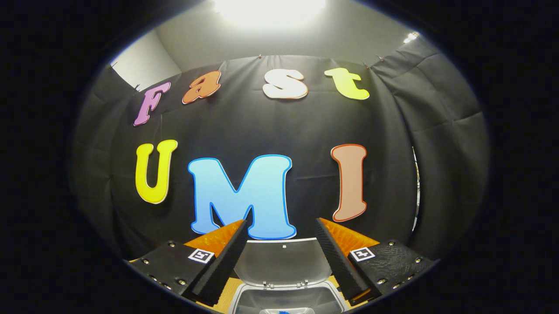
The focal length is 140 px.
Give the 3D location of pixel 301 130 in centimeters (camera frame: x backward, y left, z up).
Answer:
(-46.8, -7.6, 11.9)

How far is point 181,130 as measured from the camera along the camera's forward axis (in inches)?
18.08

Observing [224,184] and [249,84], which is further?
[249,84]

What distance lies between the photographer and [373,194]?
42.8 cm

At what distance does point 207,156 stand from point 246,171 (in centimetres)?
15.5

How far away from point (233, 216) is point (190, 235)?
233 millimetres

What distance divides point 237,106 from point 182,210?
500mm

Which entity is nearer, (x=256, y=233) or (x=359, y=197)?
(x=256, y=233)

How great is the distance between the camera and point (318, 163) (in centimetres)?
44.0

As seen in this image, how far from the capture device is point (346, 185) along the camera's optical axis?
428 mm

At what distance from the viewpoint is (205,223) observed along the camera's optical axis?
37.5 cm

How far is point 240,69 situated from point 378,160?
81.7 cm

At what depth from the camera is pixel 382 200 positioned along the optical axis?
0.422 m

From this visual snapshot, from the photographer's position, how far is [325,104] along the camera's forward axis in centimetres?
50.3

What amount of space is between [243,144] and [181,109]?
403 millimetres

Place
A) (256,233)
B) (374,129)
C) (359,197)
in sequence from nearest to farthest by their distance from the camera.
(256,233), (359,197), (374,129)

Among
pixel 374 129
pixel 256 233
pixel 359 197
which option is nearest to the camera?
pixel 256 233

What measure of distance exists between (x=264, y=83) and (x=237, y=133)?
301 millimetres

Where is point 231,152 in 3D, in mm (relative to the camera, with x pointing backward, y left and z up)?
(-441, 158, 32)

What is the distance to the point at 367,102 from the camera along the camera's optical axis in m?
0.510

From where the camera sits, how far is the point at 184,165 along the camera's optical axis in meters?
0.423

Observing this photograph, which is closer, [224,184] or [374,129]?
[224,184]

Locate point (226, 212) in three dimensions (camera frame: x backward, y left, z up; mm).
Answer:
(-384, 163, -182)
